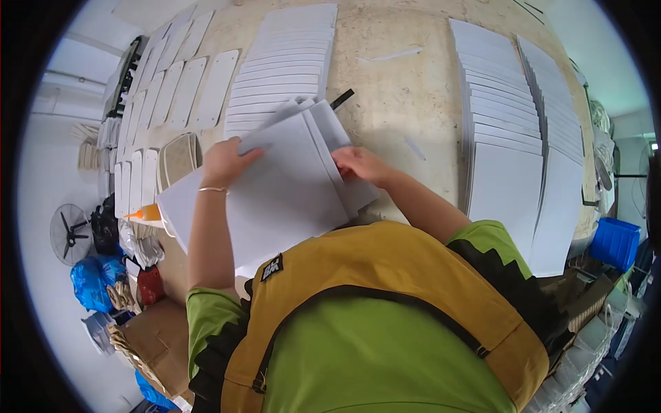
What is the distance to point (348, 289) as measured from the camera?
0.20 metres

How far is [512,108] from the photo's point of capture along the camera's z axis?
39.6 cm

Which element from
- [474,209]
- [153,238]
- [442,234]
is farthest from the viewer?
[153,238]

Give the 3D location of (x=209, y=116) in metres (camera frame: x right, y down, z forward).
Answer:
(-0.430, -0.280, 0.554)

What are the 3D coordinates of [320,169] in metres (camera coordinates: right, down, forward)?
(-0.043, -0.070, 0.450)

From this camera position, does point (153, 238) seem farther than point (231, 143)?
Yes

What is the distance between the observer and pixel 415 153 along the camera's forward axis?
1.618ft

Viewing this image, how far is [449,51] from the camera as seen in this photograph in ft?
1.48

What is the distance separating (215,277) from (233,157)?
22.2 centimetres

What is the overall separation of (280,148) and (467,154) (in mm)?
454

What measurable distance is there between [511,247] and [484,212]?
25.3 centimetres

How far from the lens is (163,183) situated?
0.52m

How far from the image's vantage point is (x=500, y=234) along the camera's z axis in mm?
253

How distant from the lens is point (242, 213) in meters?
0.46

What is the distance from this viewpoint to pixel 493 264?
0.619ft

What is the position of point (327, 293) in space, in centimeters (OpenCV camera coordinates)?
(-1.4, 9.6, 20.7)

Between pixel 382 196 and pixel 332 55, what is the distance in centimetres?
42.7

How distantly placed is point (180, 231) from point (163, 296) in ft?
6.28

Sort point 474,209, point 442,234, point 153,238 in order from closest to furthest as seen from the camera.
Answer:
point 442,234
point 474,209
point 153,238

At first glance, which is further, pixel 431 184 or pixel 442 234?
pixel 431 184

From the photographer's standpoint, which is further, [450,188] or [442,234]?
[450,188]

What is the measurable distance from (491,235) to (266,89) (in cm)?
58.3

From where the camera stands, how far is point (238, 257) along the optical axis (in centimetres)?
48.8
